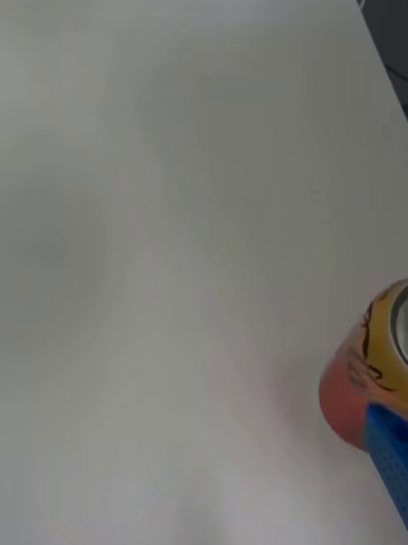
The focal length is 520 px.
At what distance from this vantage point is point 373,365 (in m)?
0.227

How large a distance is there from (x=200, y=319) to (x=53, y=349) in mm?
101

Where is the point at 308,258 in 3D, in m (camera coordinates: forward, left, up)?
(0.375, -0.075, 0.010)

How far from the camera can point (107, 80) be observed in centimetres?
45.5

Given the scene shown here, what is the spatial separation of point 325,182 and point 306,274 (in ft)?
0.274

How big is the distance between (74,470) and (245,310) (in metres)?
0.150

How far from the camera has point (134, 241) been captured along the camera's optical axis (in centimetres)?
38.1

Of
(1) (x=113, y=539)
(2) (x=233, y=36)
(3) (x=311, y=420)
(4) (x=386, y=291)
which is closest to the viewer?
(4) (x=386, y=291)

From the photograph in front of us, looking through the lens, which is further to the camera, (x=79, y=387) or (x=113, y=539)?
(x=79, y=387)

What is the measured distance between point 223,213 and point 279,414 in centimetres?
15.2

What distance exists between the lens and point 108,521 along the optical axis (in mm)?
296

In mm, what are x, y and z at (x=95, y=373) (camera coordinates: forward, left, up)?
(336, 71, -66)

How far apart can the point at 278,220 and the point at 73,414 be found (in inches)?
7.88

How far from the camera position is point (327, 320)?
354 mm

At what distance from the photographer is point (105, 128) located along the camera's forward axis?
16.95 inches

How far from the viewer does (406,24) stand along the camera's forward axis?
1.582 m

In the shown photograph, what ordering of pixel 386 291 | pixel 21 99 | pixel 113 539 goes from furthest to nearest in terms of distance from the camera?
pixel 21 99 > pixel 113 539 > pixel 386 291

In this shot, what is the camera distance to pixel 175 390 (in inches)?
13.02

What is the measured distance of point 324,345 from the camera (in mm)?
346

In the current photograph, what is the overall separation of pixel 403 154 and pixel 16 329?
32.5cm

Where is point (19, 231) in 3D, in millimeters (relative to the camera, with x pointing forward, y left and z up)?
(385, 140, 32)

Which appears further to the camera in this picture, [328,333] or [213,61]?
[213,61]

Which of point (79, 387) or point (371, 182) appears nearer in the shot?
point (79, 387)
